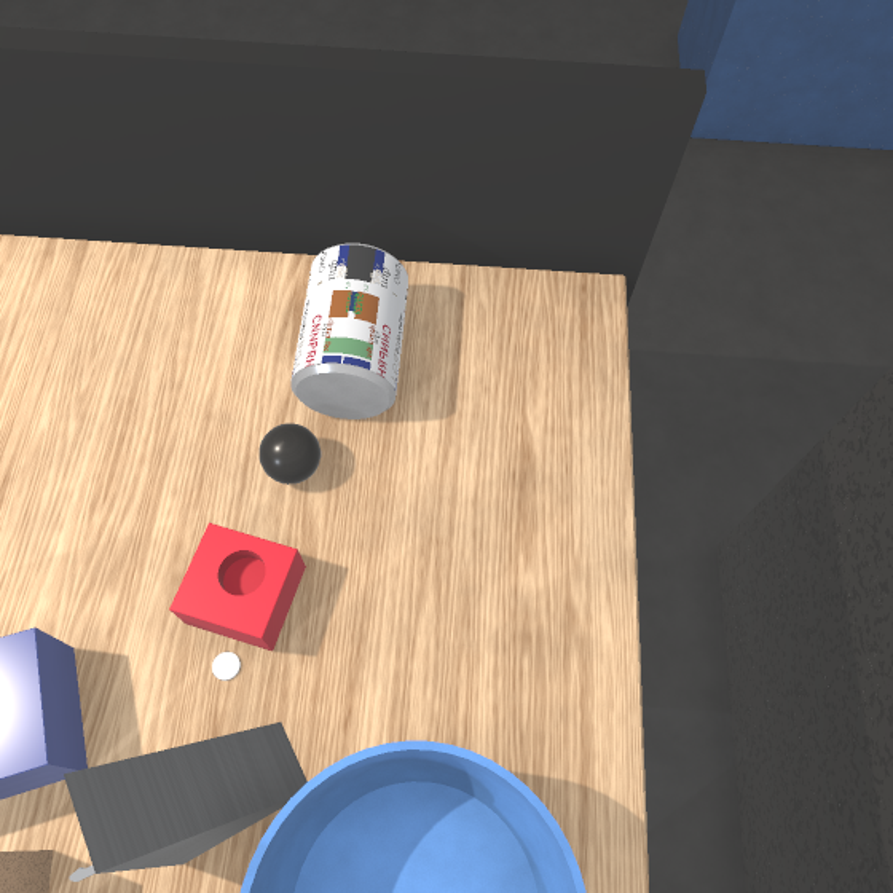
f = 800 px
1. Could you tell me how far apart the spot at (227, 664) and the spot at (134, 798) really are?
Approx. 5.3 inches
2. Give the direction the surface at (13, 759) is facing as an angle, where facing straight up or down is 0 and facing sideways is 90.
Approx. 0 degrees
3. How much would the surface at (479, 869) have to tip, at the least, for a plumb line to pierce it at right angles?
Approx. 0 degrees
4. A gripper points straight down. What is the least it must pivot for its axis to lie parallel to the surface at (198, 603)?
Approx. 90 degrees
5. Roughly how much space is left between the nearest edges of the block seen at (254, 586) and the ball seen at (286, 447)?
Approx. 1.8 inches
